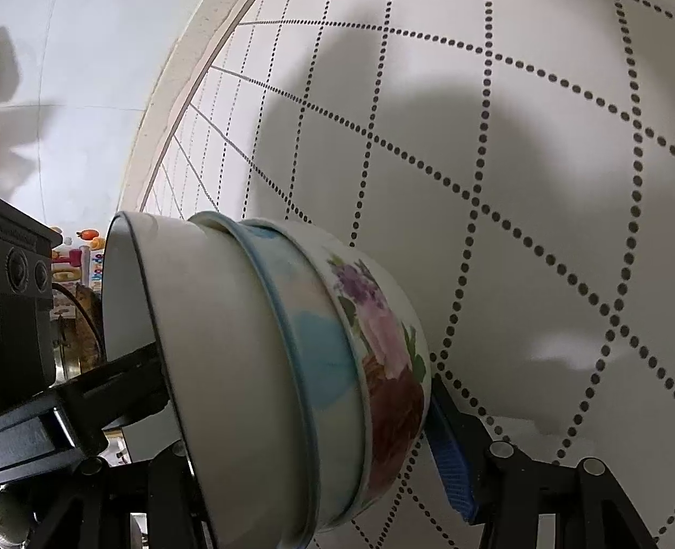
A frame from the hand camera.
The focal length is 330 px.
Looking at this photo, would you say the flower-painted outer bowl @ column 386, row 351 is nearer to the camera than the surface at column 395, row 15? yes
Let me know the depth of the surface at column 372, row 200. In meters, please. around 0.145m
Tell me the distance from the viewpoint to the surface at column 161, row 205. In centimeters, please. around 44.5cm
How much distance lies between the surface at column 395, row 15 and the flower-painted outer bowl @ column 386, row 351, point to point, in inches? around 6.2in
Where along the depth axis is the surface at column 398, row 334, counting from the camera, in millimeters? around 88mm
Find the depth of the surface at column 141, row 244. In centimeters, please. around 6.1cm
